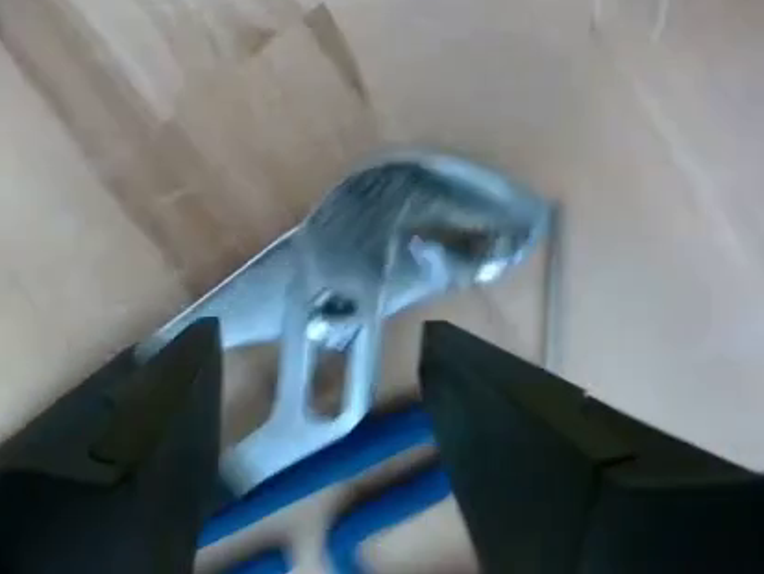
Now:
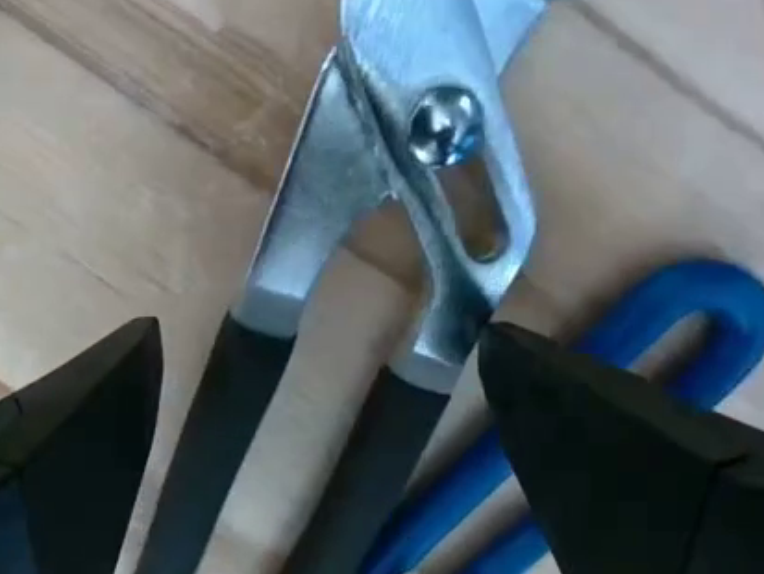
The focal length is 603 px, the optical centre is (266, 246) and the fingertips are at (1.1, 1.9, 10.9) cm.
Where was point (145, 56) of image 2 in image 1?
[103, 118]
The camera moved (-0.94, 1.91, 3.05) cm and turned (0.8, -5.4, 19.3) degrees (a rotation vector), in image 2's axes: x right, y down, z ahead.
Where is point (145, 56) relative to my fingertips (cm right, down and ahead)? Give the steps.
Match in image 1: (103, 118)
Lens distortion: small
Corrected for the turn = (103, 118) rotated by (-0.8, 5.4, -19.3) degrees = (131, 180)
Parallax in y = 180 - 56 = 124 px
Pixels from centre = 180 - 246 = -66 px
Depth = (focal length * move down - pixels from centre * move ahead) / parallax = (603 * 1.91 - (-66) * 3.05) / 124 = (1151.73 - (-201.3)) / 124 = 1353.03 / 124 = 10.9 cm
Right of the camera = (x - centre x) * depth / focal length = (145 - 266) * 10.9 / 603 = -2.2 cm
Down from the camera = (y - centre y) * depth / focal length = (56 - 246) * 10.9 / 603 = -3.4 cm
From the fingertips = (right, down, depth) - fingertips = (-2.2, -3.4, 10.9) - (1.1, 1.9, 10.9) = (-3.3, -5.3, 0.0) cm
Between the fingers? no
